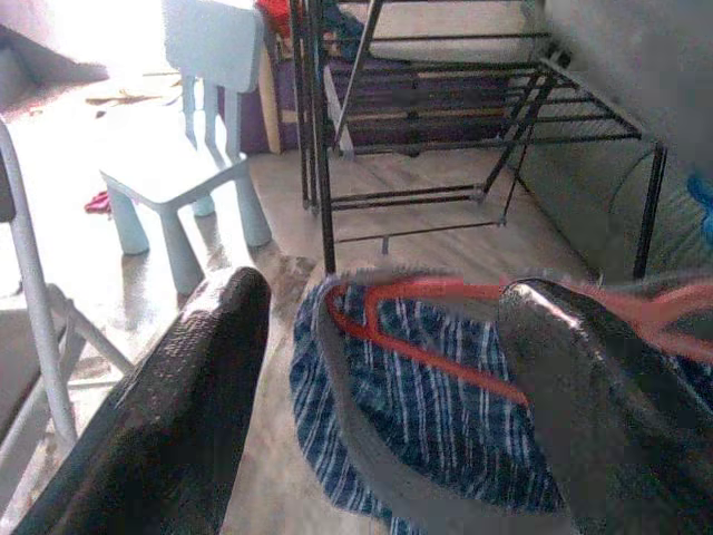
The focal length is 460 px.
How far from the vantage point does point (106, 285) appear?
1.054 metres

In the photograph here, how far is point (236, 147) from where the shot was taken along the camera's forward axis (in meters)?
1.021

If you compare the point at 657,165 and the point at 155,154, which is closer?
the point at 657,165

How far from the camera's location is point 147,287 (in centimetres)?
105.5

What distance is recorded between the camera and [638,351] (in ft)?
0.220

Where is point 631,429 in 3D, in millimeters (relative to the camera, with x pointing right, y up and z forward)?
(36, -22, 60)

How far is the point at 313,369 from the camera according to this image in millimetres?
278

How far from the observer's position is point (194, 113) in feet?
3.516

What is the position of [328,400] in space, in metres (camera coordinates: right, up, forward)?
(-0.020, -0.083, 0.282)

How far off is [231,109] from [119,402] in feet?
3.323

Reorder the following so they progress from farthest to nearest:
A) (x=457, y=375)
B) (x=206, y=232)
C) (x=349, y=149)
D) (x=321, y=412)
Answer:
(x=206, y=232) > (x=349, y=149) > (x=321, y=412) > (x=457, y=375)

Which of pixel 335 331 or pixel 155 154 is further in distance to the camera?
pixel 155 154

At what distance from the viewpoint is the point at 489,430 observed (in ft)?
0.821

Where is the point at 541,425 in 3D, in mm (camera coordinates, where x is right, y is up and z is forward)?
(34, -29, 84)

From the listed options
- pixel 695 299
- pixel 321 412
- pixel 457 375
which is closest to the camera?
pixel 695 299

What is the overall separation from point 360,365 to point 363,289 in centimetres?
5.1

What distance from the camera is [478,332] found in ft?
0.731

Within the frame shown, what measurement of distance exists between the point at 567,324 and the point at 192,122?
114.9 centimetres

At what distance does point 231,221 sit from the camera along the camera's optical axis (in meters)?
1.237

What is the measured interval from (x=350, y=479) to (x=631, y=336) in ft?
0.880

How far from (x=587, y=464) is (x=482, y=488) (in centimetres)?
22.0

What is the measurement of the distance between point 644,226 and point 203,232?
99.8 centimetres

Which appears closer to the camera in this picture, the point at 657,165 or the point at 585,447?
the point at 585,447
